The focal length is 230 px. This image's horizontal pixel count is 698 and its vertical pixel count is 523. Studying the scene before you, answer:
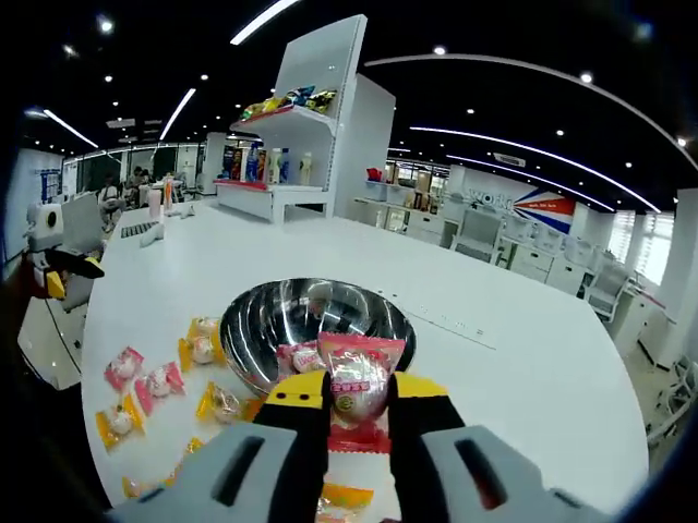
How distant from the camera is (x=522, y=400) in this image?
0.224 metres

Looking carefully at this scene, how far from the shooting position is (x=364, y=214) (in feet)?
10.468

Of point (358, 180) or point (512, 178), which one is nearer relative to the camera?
point (358, 180)

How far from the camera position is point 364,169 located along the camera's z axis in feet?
9.877

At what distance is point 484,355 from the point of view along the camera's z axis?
32.7 cm

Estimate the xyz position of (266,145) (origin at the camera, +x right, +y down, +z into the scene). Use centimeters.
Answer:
(-59.8, -76.0, 126.5)

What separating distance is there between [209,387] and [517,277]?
976 mm

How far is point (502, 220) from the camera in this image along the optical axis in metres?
1.790

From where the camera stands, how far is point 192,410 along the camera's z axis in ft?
0.524

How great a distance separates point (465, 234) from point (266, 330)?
7.212 feet

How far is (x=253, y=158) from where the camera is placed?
1027 millimetres

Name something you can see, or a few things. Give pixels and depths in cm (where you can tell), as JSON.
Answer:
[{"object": "pink-wrapped marshmallow", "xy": [359, 390], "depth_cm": 9.5}, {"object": "bowl", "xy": [316, 327]}, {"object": "worktop", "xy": [524, 361], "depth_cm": 30.8}]

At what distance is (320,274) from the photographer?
546 mm

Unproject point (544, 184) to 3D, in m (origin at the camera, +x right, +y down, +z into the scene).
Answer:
(5.606, -2.363, 4.971)

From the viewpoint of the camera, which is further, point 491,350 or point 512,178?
point 512,178

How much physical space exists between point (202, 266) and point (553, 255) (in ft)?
8.120

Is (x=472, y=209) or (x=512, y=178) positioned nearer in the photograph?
(x=472, y=209)

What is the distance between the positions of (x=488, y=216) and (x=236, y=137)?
749.3cm
